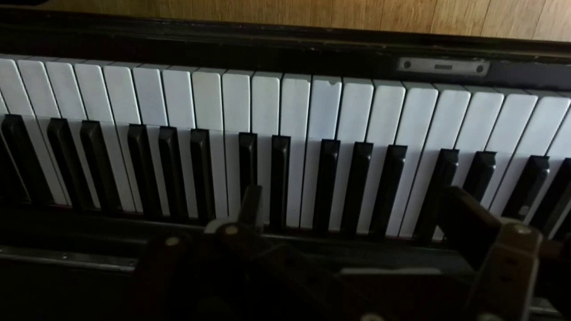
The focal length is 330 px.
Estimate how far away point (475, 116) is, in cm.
24.6
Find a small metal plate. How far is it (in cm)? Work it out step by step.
Position in the image: (411, 65)
Opposite edges: (398, 64), (488, 69)
Apparent span = sqrt((488 - 398)^2 + (69 - 64)^2) = 90 px
True span: about 6.7 cm
Depth = focal length * true span / apparent span = 330 * 6.7 / 90 = 24.6 cm
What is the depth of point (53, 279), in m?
0.296
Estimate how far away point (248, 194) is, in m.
0.146
